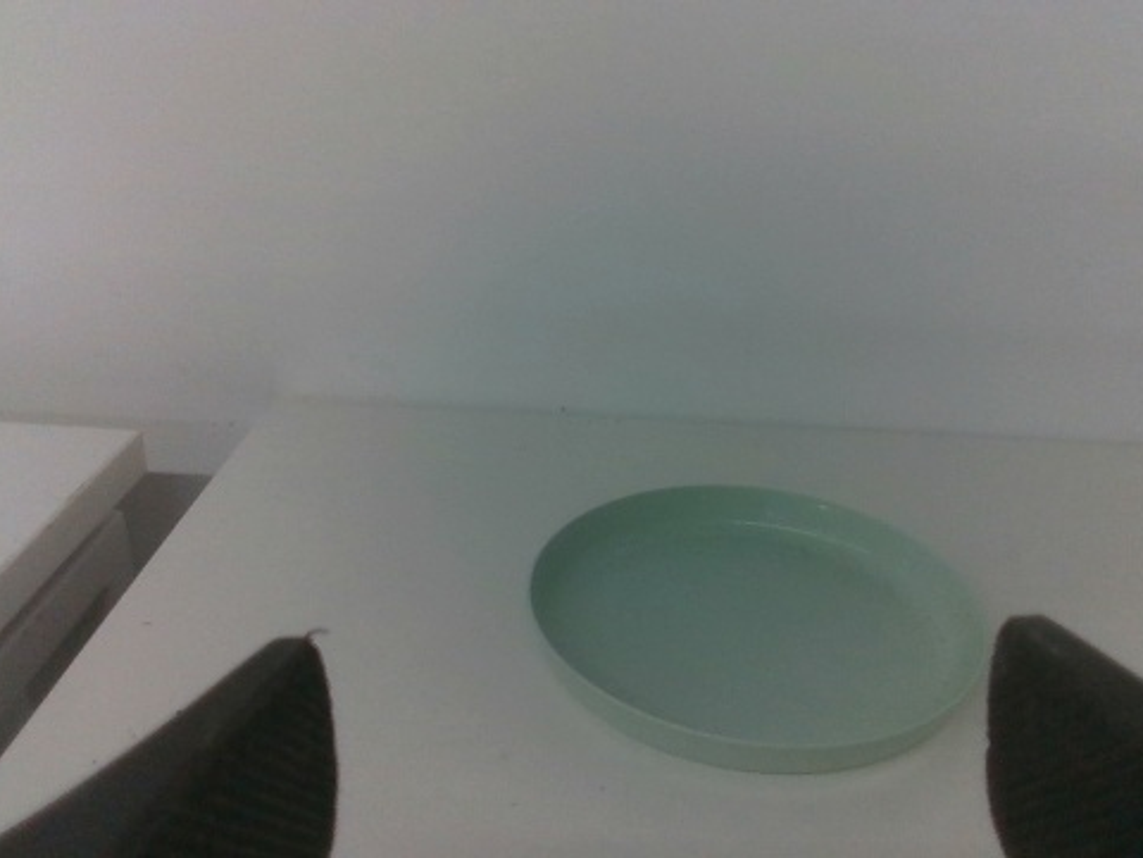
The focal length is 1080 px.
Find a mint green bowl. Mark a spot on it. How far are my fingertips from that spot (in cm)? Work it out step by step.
Where the fingertips would meet: at (661, 710), depth ≈ 11.9 cm
Mint green bowl: at (765, 632), depth ≈ 46.1 cm
Ahead = object depth - fingertip depth = 46.1 - 11.9 = 34.2 cm
Right of the fingertips ≈ 5.6 cm
Down from the fingertips ≈ 5.6 cm
Distance = √(ahead² + right² + down²) = √(34.2² + 5.6² + 5.6²) = 35.1 cm
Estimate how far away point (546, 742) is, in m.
0.395
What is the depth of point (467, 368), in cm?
64.9
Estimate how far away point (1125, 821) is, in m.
0.091
